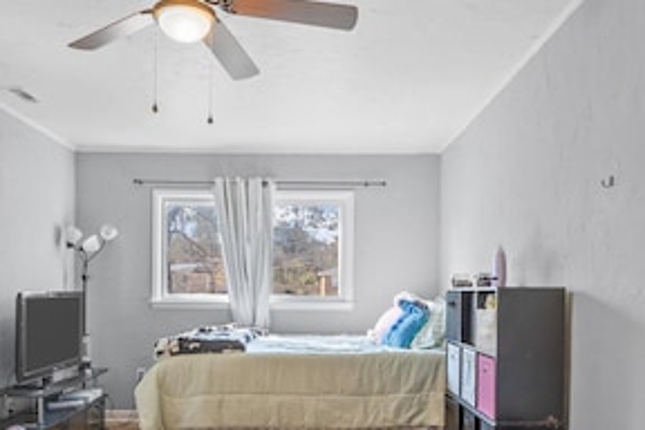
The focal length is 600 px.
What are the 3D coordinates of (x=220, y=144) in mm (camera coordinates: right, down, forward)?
(-841, -559, 4974)

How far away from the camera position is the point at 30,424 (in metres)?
3.56

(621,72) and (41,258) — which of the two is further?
(41,258)

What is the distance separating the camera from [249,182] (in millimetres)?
5128

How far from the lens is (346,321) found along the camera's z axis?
5.21m

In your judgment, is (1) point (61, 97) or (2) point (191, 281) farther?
(2) point (191, 281)

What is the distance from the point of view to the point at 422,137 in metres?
4.79

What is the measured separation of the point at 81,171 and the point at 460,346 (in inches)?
146

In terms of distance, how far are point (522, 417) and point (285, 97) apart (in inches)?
89.5

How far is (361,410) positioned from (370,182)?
2.26 m

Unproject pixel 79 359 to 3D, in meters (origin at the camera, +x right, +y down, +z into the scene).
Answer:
(-1.82, 1.09, 4.38)

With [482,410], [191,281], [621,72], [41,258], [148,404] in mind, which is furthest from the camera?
[191,281]

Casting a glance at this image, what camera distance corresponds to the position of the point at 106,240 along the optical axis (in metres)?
5.13

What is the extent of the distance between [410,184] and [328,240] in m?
0.87

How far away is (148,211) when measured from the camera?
5240 mm

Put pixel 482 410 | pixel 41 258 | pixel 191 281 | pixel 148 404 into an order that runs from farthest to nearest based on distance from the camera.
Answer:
pixel 191 281
pixel 41 258
pixel 148 404
pixel 482 410

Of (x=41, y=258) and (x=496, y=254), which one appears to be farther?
(x=41, y=258)

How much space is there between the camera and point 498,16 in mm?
2632

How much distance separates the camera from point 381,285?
17.1ft

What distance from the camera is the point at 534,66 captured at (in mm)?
2990

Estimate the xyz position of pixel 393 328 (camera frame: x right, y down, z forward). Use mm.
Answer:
(479, 789, 4106)

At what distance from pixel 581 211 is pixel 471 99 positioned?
62.1 inches

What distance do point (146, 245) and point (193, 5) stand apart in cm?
357
